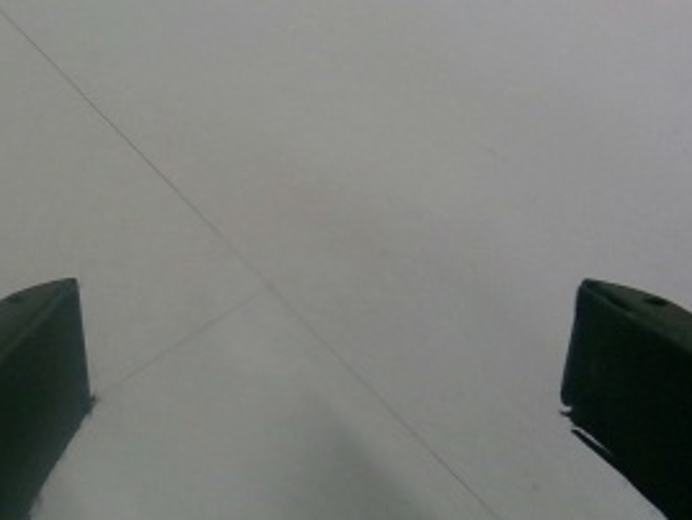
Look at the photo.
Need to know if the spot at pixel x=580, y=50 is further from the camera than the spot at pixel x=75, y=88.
yep
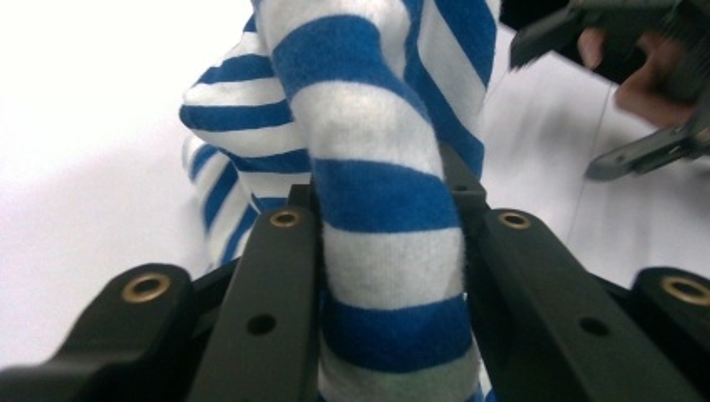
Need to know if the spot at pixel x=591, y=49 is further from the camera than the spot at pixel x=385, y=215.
yep
